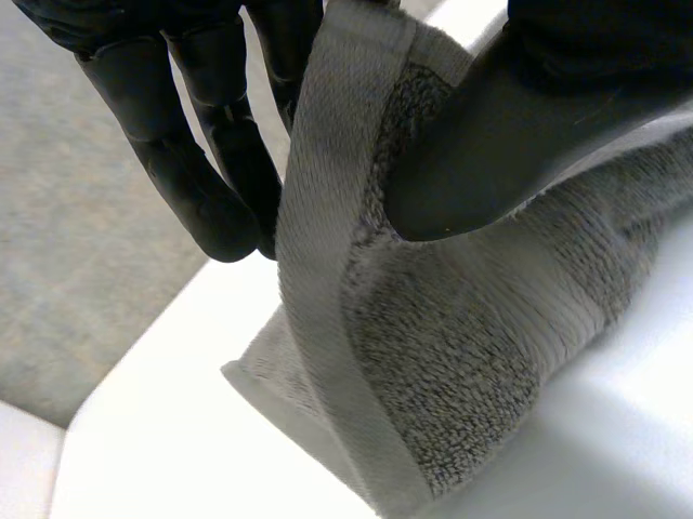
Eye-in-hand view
how far the spot at (149, 417) from the spot at (43, 385)
Answer in mm. Answer: 257mm
how far the spot at (151, 424) from the spot at (165, 487)
Answer in mm. Answer: 102mm
how far the spot at (79, 394) from the spot at (122, 358)
Answer in mm. Answer: 73mm
State how much farther from the camera the spot at (79, 394) is than the spot at (165, 487). Answer in mm. Answer: 266mm
Work out how far the spot at (151, 424) is from the camera's viewpoint. Answer in mm. Answer: 412mm
Depth of the spot at (122, 358) from the viewer? Answer in mm. Answer: 606mm
Does the spot at (190, 439) lie farther from the camera than the spot at (149, 417)? Answer: No
Can you tell how far the spot at (43, 385) is from the camera? Answer in mm. Answer: 570mm
